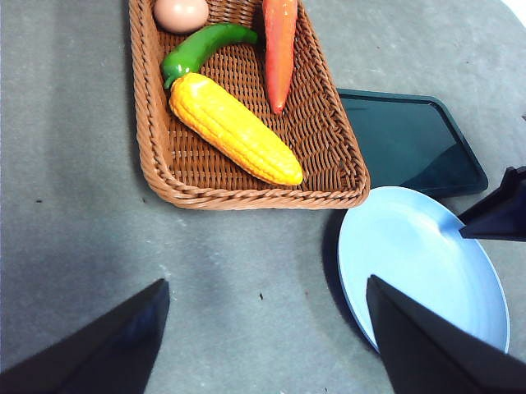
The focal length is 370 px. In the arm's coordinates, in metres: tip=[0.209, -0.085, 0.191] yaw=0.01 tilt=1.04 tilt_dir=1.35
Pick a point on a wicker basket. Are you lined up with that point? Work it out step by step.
Wicker basket: at (157, 157)
Going straight down, the gripper lands at: (177, 384)
Offset right in the image ≈ -0.046 m
Offset up in the image ≈ 0.127 m
Image right, in the arm's axes = (cos(yaw), sin(yaw)) = (cos(0.01), sin(0.01)) = (1.000, 0.010)
Image up, in the arm's axes = (-sin(yaw), cos(yaw)) = (-0.010, 1.000)
Move = offset right × image right + offset up × image up = -0.046 × (1.000, 0.010) + 0.127 × (-0.010, 1.000) = (-0.047, 0.127) m
New position = tip + move = (0.209, -0.085) + (-0.047, 0.127) = (0.162, 0.042) m
Length of the move = √((-0.047)² + 0.127²) = 0.135 m
Lined up (within 0.02 m)? 0.135 ≥ 0.02, so no
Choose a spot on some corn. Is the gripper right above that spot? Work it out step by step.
Corn: at (235, 128)
Going straight down, the gripper lands at: (177, 384)
Offset right in the image ≈ 0.010 m
Offset up in the image ≈ 0.186 m
Image right, in the arm's axes = (cos(yaw), sin(yaw)) = (cos(0.01), sin(0.01)) = (1.000, 0.010)
Image up, in the arm's axes = (-sin(yaw), cos(yaw)) = (-0.010, 1.000)
Move = offset right × image right + offset up × image up = 0.010 × (1.000, 0.010) + 0.186 × (-0.010, 1.000) = (0.008, 0.186) m
New position = tip + move = (0.209, -0.085) + (0.008, 0.186) = (0.217, 0.101) m
Length of the move = √(0.008² + 0.186²) = 0.186 m
Lined up (within 0.02 m)? 0.186 ≥ 0.02, so no
